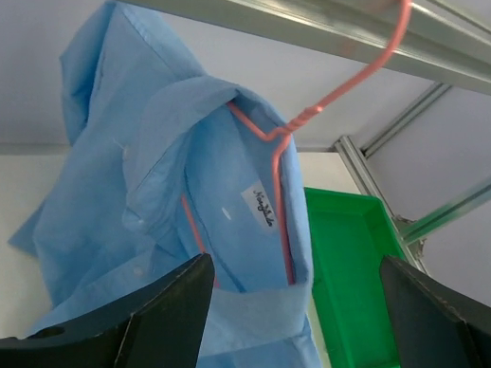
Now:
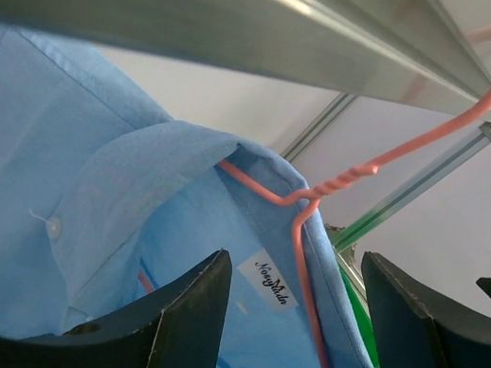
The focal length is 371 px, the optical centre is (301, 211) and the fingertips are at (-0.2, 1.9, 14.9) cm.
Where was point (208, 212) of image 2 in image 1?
[227, 150]
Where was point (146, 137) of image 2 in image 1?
[182, 85]
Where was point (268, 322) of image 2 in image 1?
[260, 240]
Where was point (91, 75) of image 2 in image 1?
[160, 43]
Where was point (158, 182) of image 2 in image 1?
[182, 116]
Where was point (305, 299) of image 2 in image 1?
[279, 219]
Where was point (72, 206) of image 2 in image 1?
[137, 135]
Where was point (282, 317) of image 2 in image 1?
[269, 236]
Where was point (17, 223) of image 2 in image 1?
[107, 149]
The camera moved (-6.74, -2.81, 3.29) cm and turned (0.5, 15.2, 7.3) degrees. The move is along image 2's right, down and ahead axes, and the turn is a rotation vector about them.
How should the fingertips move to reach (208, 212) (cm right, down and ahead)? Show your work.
Same point in image 1: (227, 150)
Lens distortion: small
With the camera's turn undone = (227, 150) rotated by (-0.5, -15.2, -7.3) degrees = (109, 165)
Parallax in x = 109 - 208 = -99 px
Pixels from centre = 109 - 301 = -192 px
Depth = (focal length * move right - pixels from centre * move ahead) / parallax = (371 * (-6.74) - (-192) * 3.29) / (-99) = (-2500.54 - (-631.68)) / (-99) = -1868.86 / (-99) = 18.9 cm
Right of the camera = (x - centre x) * depth / focal length = (208 - 301) * 18.9 / 371 = -4.7 cm
Down from the camera = (y - centre y) * depth / focal length = (212 - 211) * 18.9 / 371 = 0.1 cm
From the fingertips = (right, down, depth) - fingertips = (-4.7, 0.1, 18.9) - (-0.2, 1.9, 14.9) = (-4.5, -1.8, 4.0) cm
Between the fingers? no
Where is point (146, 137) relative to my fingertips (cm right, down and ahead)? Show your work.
Same point in image 1: (182, 85)
Lens distortion: small
With the camera's turn undone = (182, 85) rotated by (-0.5, -15.2, -7.3) degrees = (43, 96)
Parallax in x = 43 - 146 = -103 px
Pixels from centre = 43 - 301 = -258 px
Depth = (focal length * move right - pixels from centre * move ahead) / parallax = (371 * (-6.74) - (-258) * 3.29) / (-103) = (-2500.54 - (-848.82)) / (-103) = -1651.72 / (-103) = 16.0 cm
Right of the camera = (x - centre x) * depth / focal length = (146 - 301) * 16.0 / 371 = -6.7 cm
Down from the camera = (y - centre y) * depth / focal length = (137 - 211) * 16.0 / 371 = -3.2 cm
From the fingertips = (right, down, depth) - fingertips = (-6.7, -3.2, 16.0) - (-0.2, 1.9, 14.9) = (-6.5, -5.1, 1.1) cm
Between the fingers? no
